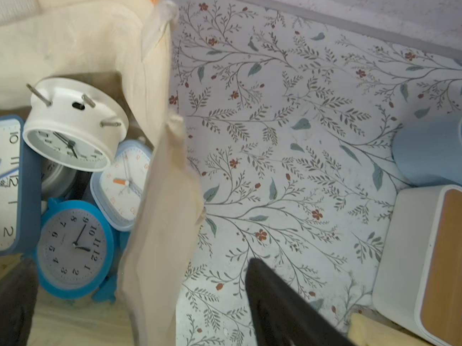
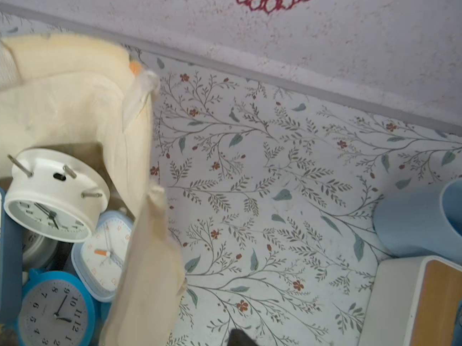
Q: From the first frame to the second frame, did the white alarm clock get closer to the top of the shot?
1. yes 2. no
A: 2. no
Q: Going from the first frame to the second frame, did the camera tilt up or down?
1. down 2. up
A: 2. up
